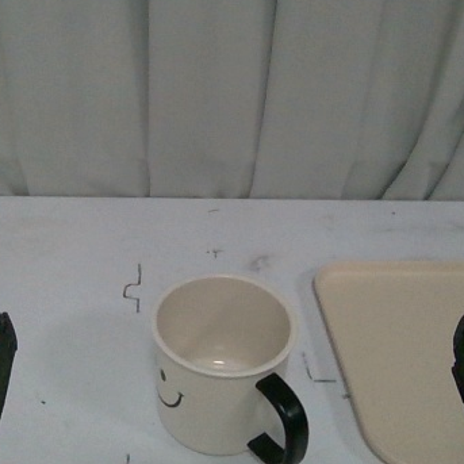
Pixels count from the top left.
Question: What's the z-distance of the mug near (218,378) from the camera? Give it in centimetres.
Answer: 31.0 cm

